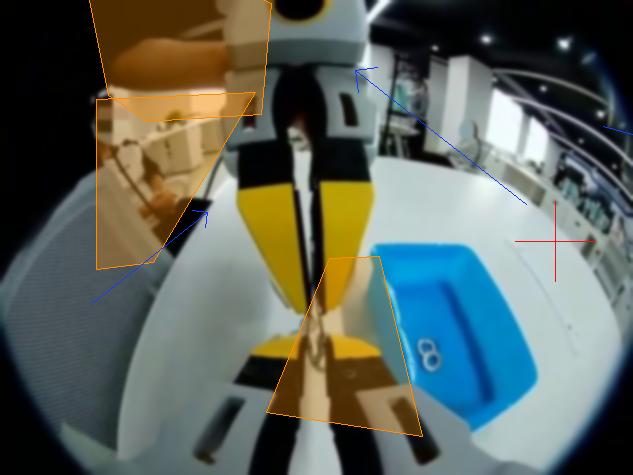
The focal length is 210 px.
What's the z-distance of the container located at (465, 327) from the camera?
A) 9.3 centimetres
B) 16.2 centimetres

B) 16.2 centimetres

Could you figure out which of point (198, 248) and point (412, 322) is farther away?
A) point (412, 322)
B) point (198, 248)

B) point (198, 248)

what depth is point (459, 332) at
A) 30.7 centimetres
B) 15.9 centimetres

B) 15.9 centimetres

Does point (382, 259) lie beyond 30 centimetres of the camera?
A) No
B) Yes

A) No

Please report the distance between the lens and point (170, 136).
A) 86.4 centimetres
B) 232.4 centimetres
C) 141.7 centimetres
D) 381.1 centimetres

B) 232.4 centimetres

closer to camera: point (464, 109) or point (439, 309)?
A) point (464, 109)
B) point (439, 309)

B) point (439, 309)

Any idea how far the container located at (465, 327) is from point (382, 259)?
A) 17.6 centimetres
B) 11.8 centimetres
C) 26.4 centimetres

B) 11.8 centimetres

